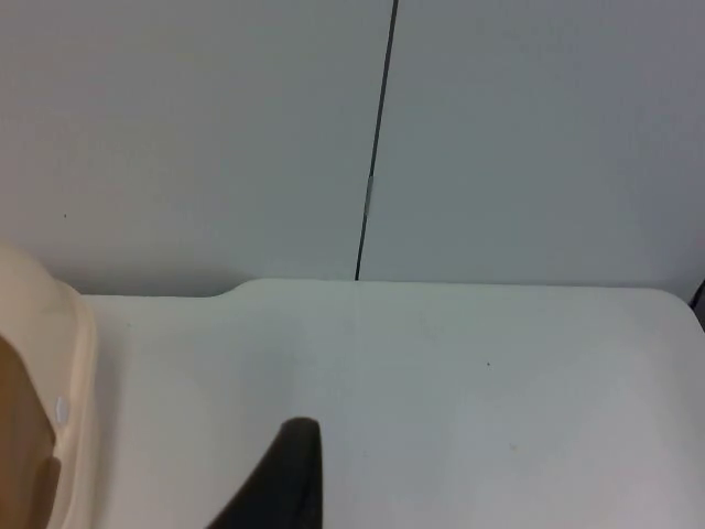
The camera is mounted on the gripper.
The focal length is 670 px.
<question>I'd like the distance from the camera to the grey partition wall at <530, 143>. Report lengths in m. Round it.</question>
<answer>0.62</answer>
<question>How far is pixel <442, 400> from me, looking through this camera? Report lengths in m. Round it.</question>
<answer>0.64</answer>
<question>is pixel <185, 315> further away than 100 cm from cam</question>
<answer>no</answer>
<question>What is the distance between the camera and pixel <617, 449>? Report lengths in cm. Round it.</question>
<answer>62</answer>
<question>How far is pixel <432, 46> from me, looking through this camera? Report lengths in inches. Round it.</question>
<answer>21</answer>
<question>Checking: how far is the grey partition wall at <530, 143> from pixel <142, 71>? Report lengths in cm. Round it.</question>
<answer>34</answer>
